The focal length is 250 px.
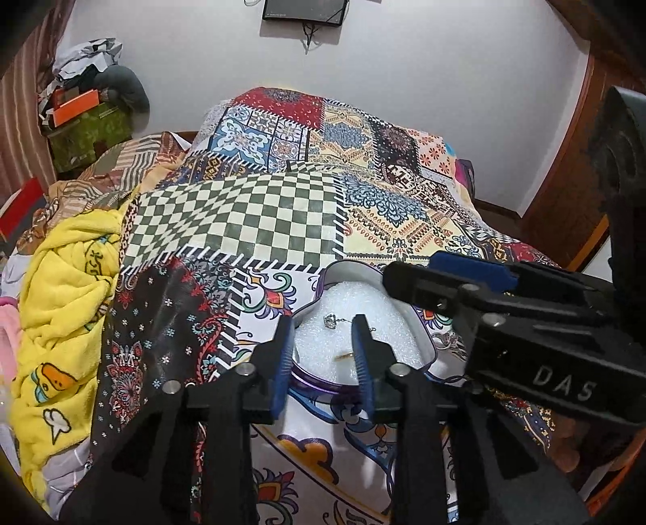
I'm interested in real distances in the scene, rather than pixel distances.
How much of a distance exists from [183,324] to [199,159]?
34.2 centimetres

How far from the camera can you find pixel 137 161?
63.1 cm

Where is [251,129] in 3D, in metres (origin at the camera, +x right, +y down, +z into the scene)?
(-0.161, -0.288, 0.478)

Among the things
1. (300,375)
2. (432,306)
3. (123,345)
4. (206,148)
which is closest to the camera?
(432,306)

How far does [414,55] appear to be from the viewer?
0.946 metres

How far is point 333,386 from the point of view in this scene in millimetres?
125

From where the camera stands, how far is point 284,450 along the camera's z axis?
4.22 inches

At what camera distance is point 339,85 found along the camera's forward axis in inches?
43.63

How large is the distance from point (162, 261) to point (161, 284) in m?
0.023

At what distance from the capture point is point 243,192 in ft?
0.786

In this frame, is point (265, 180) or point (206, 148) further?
point (206, 148)

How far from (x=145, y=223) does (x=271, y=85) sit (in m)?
1.247

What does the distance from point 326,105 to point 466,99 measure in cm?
114.1

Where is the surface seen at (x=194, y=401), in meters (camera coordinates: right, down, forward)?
(-0.041, 0.044, 0.060)

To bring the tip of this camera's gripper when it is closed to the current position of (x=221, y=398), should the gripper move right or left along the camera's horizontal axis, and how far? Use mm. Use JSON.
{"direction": "left", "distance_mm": 31}

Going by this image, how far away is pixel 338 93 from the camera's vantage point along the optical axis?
114.7 cm

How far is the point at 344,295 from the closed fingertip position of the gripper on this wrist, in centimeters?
5.1

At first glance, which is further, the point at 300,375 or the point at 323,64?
the point at 323,64

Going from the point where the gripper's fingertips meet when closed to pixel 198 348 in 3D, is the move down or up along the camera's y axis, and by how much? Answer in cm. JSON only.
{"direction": "down", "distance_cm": 2.6}

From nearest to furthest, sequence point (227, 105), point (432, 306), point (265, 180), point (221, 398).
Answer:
point (221, 398)
point (432, 306)
point (265, 180)
point (227, 105)

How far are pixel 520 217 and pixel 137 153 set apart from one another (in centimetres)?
268.3

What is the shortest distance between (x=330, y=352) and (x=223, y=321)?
3.15 inches

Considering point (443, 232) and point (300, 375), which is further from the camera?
point (443, 232)

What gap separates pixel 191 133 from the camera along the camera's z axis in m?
0.711

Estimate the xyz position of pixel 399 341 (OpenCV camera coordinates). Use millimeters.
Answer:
(51, 54, 155)

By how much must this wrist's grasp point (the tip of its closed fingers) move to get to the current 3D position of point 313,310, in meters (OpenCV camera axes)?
(-0.007, -0.002, 0.030)

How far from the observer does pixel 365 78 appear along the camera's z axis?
1074mm
